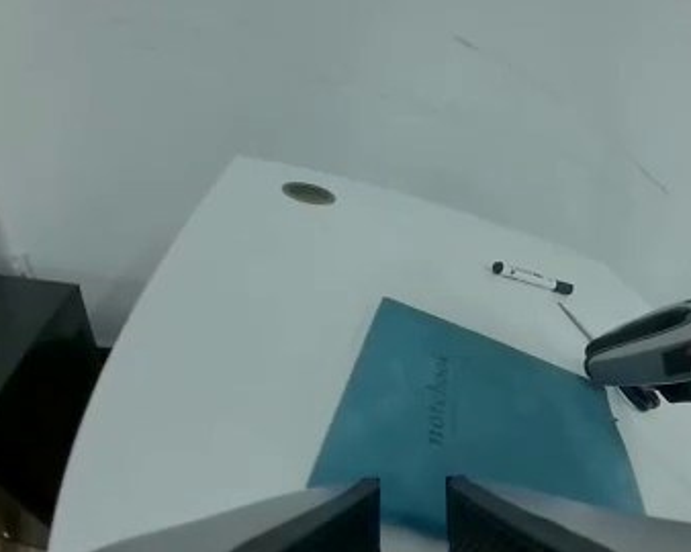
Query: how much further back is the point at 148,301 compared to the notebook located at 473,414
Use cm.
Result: 4.5 centimetres
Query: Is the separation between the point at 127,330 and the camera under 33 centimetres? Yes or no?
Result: yes
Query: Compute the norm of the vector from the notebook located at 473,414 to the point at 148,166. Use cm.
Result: 76.9 centimetres
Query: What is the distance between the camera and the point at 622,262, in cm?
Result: 90.3 centimetres
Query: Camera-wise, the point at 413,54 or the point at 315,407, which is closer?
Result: the point at 315,407
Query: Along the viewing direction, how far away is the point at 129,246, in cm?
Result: 72.8 centimetres
